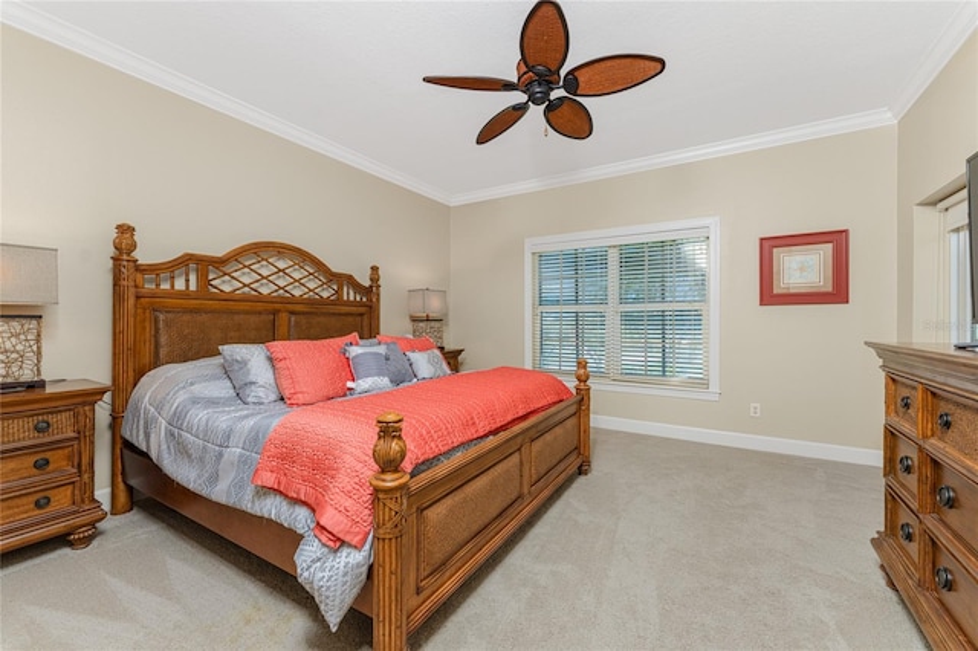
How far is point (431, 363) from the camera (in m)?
3.240
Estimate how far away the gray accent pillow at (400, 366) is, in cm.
301.2
